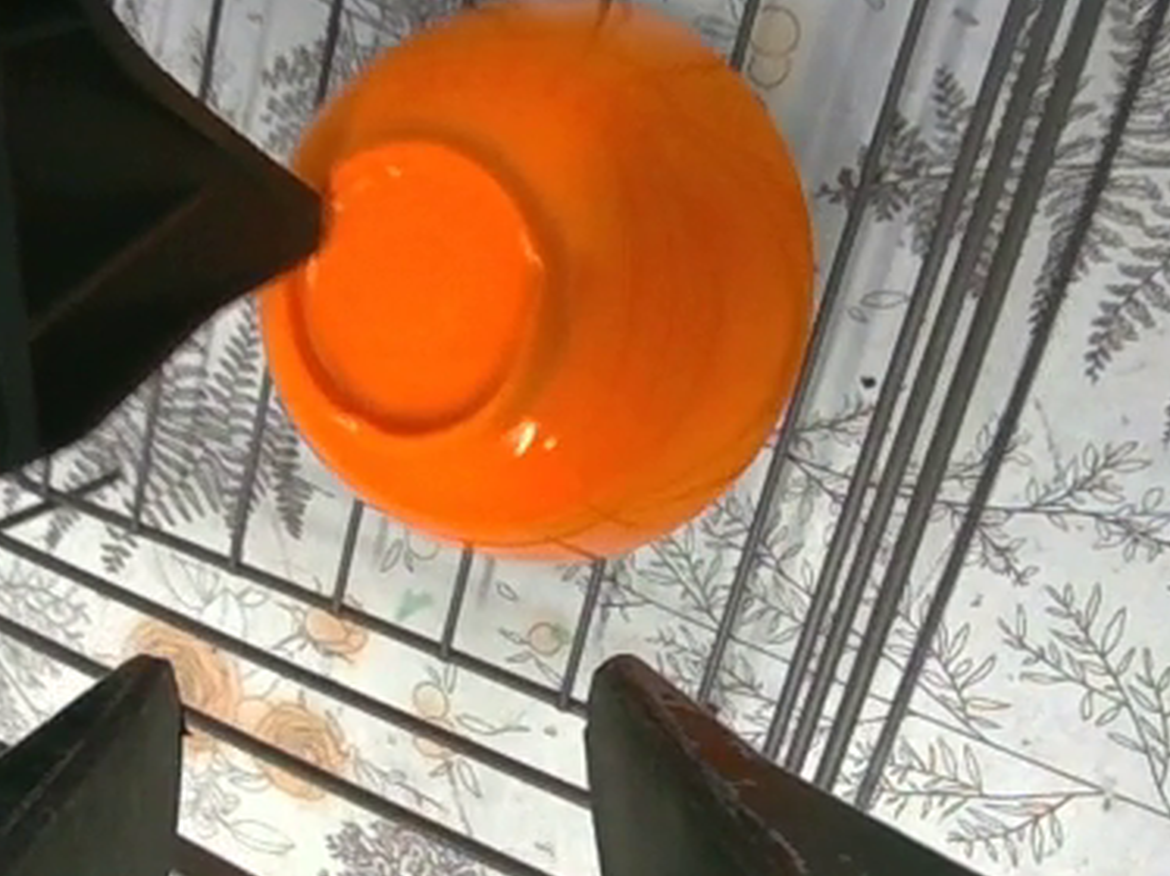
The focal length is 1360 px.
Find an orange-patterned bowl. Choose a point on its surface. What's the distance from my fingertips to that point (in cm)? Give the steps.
Where the fingertips would meet: at (380, 680), depth ≈ 14.9 cm
Orange-patterned bowl: at (536, 323), depth ≈ 22.8 cm
Forward = object depth - fingertip depth = 22.8 - 14.9 = 7.9 cm
Right of the fingertips ≈ 2.6 cm
Down from the fingertips ≈ -5.0 cm
Total distance = sqrt(forward^2 + right^2 + down^2) = sqrt(7.9^2 + 2.6^2 + (-5.0)^2) = 9.7 cm
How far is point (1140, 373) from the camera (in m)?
0.262
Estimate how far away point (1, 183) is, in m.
0.166
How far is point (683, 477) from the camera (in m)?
0.248
